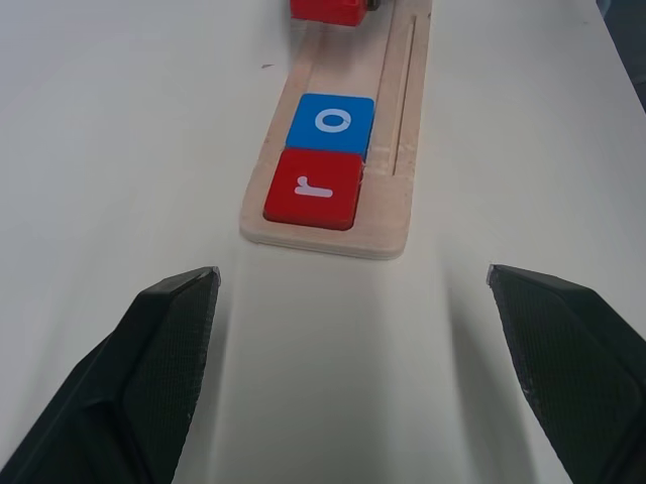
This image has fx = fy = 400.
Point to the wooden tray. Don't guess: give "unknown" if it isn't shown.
<388, 151>
